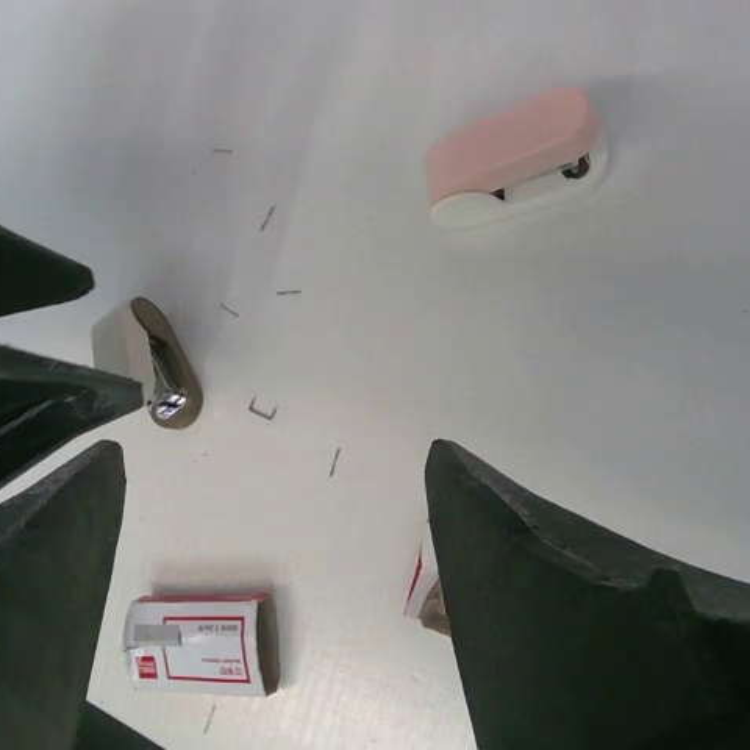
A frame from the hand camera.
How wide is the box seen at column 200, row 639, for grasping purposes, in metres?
0.039 m
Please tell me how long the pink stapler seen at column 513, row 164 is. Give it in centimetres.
6.0 cm
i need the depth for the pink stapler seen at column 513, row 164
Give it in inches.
9.3 in
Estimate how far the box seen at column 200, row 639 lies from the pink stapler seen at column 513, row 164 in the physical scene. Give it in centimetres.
22.1 cm
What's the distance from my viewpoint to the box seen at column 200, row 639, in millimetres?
278 mm
